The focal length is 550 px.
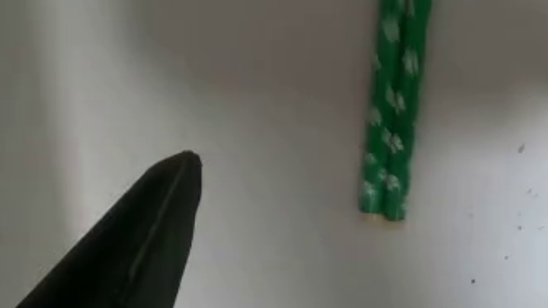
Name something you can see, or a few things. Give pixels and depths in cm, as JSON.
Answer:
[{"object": "chopsticks", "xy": [397, 120], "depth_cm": 17.1}]

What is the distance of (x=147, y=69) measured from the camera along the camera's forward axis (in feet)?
0.62

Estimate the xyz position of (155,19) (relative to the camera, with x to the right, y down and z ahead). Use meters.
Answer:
(-0.036, -0.043, 0.185)

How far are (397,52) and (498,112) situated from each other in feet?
0.13

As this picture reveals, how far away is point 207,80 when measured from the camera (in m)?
0.19

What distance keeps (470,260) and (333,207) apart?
5.3 cm

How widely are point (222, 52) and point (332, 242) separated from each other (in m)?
0.08

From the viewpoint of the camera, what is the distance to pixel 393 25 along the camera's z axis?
6.40 inches

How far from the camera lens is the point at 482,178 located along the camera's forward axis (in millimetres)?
179

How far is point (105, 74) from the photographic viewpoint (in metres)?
0.19

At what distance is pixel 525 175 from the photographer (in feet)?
0.57

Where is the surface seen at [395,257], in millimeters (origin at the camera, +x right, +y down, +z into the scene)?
(44, 38, 192)

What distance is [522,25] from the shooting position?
0.16 meters

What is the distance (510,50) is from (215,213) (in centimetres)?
11.6

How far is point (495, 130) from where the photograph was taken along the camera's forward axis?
6.83 inches
